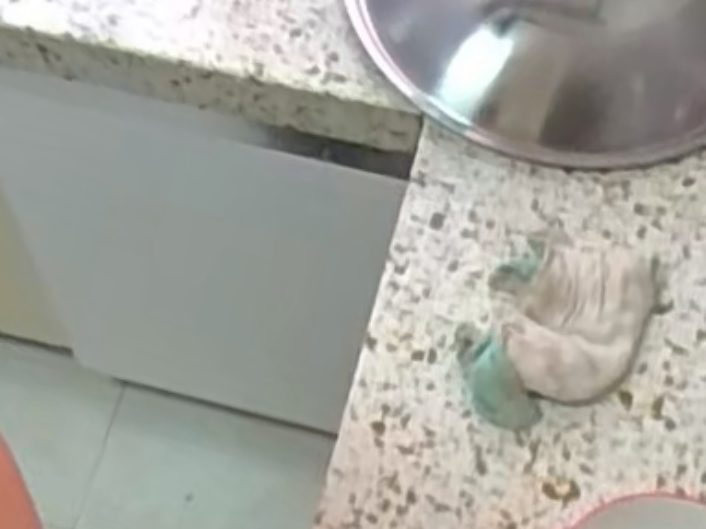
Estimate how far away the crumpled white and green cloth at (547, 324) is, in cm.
67.4
